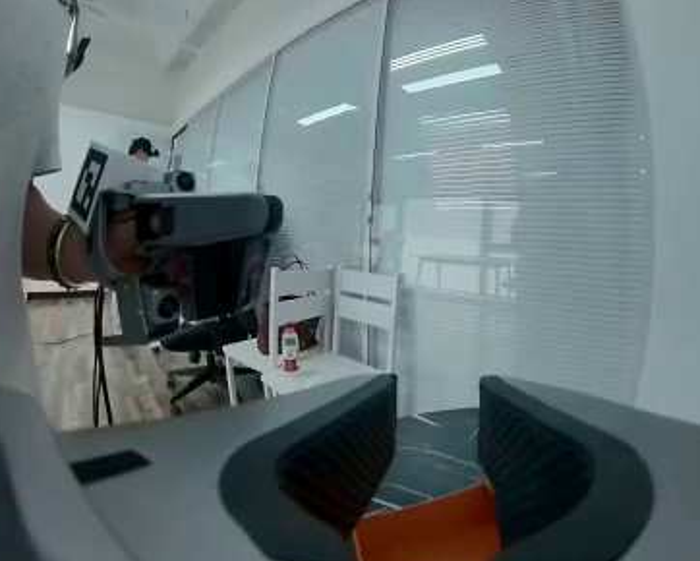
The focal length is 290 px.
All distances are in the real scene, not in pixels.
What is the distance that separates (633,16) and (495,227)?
0.939 m

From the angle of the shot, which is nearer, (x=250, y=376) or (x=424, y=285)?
(x=424, y=285)

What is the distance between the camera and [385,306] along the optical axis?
3.986 feet

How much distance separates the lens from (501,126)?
0.835 metres

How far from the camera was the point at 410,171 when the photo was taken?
1124 millimetres

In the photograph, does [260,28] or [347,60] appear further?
[260,28]

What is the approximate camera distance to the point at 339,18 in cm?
136.6

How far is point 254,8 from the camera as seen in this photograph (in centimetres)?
215.8

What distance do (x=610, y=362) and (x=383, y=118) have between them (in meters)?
1.332

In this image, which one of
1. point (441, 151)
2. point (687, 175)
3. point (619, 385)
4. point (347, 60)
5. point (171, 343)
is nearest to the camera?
point (687, 175)

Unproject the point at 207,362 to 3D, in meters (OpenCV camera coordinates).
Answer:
(-0.892, 0.515, 1.829)

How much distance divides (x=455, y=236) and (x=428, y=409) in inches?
29.46

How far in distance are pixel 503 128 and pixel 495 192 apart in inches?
9.43

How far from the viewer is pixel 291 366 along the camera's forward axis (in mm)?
1173

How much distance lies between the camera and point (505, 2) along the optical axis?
0.717 m

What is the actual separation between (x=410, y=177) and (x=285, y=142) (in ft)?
3.281

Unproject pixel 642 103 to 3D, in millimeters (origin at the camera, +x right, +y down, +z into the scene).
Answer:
(874, -535, 489)

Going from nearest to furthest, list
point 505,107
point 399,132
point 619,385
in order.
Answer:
point 619,385, point 505,107, point 399,132

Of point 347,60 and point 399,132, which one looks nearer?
point 399,132

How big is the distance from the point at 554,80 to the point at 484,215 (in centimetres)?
55.7

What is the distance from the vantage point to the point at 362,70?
1.252 metres

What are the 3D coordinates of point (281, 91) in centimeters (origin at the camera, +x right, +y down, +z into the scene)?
(-53.1, -124.7, 177.9)

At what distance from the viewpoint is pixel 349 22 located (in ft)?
4.287
